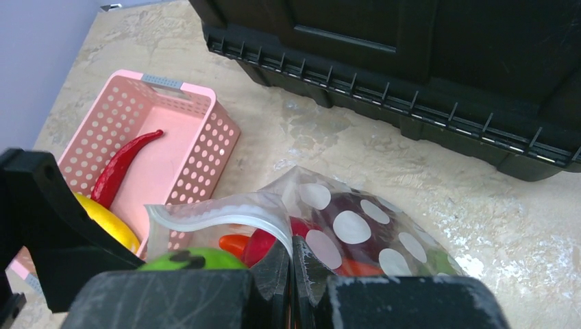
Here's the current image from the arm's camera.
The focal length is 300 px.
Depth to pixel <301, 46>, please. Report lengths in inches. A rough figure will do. 11 in
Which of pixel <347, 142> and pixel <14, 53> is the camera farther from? Pixel <14, 53>
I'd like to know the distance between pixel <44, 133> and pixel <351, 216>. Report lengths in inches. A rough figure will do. 26 in
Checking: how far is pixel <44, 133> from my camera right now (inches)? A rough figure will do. 23 in
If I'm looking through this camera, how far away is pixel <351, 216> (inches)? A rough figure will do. 9 in
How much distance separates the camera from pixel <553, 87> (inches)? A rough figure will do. 7 in
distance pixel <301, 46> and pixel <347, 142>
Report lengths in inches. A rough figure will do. 6 in
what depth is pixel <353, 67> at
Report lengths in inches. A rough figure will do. 10 in
